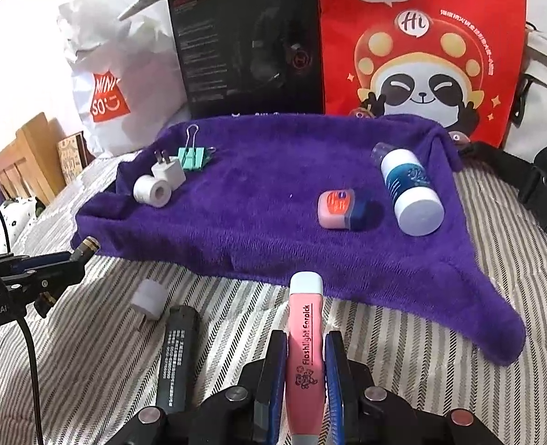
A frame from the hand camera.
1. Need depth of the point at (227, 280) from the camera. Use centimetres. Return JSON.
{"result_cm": 19.2}
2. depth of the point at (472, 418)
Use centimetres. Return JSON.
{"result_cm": 4.9}
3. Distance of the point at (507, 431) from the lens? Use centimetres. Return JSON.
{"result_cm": 7.8}
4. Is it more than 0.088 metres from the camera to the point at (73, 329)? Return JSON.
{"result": true}
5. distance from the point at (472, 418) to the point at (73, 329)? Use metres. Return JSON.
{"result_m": 0.262}
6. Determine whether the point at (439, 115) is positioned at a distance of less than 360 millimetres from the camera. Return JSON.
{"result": true}
